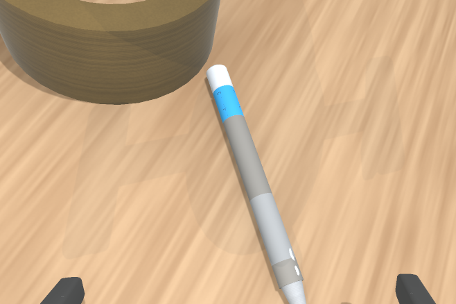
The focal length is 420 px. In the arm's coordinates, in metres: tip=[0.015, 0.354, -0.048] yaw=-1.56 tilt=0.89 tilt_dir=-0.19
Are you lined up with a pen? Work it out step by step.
Pen: at (259, 193)
Where the gripper would land if it went straight down: (226, 298)
Offset right in the image ≈ 0.011 m
Offset up in the image ≈ 0.043 m
Image right, in the arm's axes = (cos(yaw), sin(yaw)) = (cos(-1.56), sin(-1.56)) = (0.011, -1.000)
Image up, in the arm's axes = (-sin(yaw), cos(yaw)) = (1.000, 0.011)
Move = offset right × image right + offset up × image up = 0.011 × (0.011, -1.000) + 0.043 × (1.000, 0.011) = (0.043, -0.011) m
Target = tip + move = (0.015, 0.354) + (0.043, -0.011) = (0.058, 0.343) m
Distance to move = √(0.043² + (-0.011)²) = 0.044 m
Lined up (within 0.02 m)? 0.044 ≥ 0.02, so no
